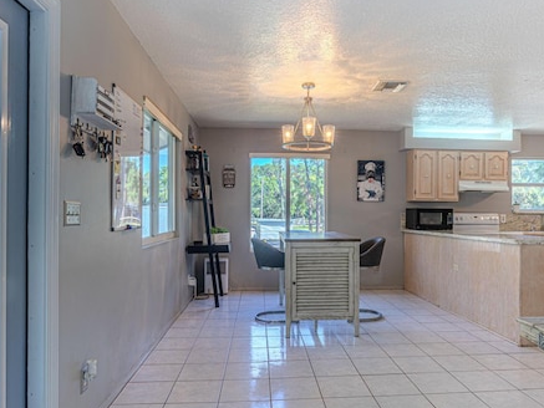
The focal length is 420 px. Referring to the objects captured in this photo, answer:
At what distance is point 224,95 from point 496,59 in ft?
8.36

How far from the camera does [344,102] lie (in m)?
4.64

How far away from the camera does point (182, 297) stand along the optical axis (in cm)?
471

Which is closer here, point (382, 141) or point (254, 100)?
point (254, 100)

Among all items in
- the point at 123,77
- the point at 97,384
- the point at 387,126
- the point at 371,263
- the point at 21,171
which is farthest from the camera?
the point at 387,126

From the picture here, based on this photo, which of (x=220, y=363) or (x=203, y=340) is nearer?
(x=220, y=363)

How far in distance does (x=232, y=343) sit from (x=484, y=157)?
458 centimetres

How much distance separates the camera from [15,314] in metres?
1.64

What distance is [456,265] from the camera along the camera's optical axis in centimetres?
455

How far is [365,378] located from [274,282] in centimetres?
336

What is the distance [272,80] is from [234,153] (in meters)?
2.31

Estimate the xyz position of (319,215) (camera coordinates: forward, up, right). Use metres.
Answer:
(6.19, -0.18, 0.71)

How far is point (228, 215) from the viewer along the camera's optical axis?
6065 mm

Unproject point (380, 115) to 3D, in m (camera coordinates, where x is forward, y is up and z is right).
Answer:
(5.21, 1.12, 1.37)

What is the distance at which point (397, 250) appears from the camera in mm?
6153

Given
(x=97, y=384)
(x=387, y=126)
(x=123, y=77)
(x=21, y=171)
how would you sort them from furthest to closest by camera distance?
1. (x=387, y=126)
2. (x=123, y=77)
3. (x=97, y=384)
4. (x=21, y=171)

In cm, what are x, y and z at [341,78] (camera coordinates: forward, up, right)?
(379, 114, 64)

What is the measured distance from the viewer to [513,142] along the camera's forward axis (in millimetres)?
5963

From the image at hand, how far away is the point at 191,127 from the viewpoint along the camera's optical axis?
5.37 meters

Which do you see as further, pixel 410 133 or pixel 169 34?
pixel 410 133

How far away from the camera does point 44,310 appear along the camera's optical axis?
5.64 ft

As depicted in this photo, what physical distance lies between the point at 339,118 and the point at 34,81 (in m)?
4.23

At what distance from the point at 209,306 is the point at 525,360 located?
3278mm
